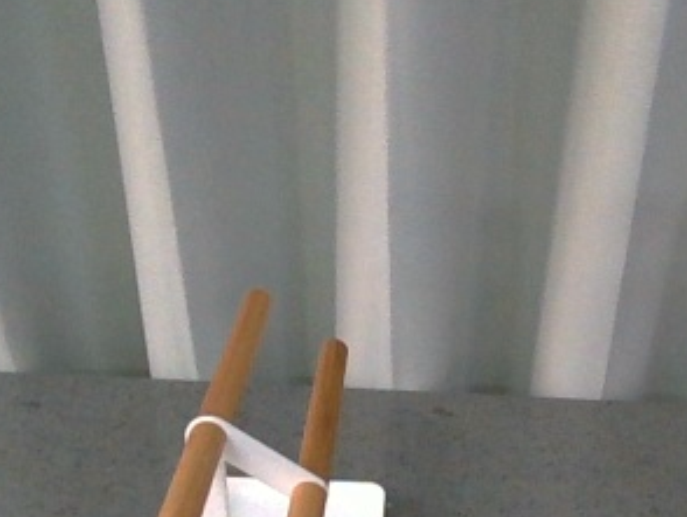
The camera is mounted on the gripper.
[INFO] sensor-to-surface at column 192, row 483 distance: 34.7 cm
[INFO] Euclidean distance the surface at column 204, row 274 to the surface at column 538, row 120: 24.8 cm
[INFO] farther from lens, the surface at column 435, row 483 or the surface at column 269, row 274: The surface at column 269, row 274
